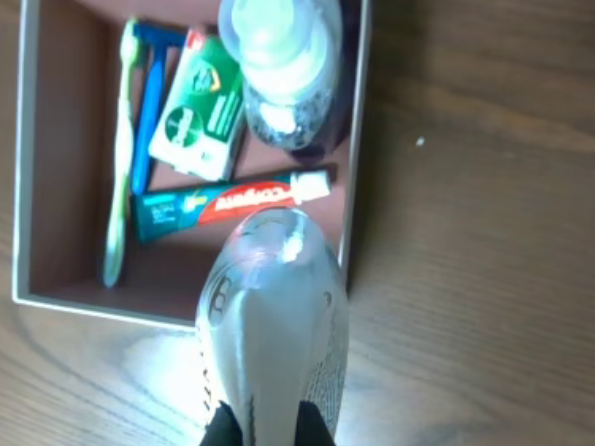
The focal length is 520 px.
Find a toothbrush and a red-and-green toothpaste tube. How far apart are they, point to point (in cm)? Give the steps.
Toothbrush: at (130, 43), depth: about 34.5 cm
Red-and-green toothpaste tube: at (175, 210), depth: about 36.0 cm
Difference across the image: about 11.4 cm
Depth difference = 36.0 - 34.5 = 1.5 cm
Straight-line distance = sqrt(difference across the image^2 + depth difference^2) = sqrt(11.4^2 + 1.5^2) = 11.5 cm
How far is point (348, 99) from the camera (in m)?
0.27
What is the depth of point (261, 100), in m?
0.24
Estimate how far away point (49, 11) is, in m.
0.30
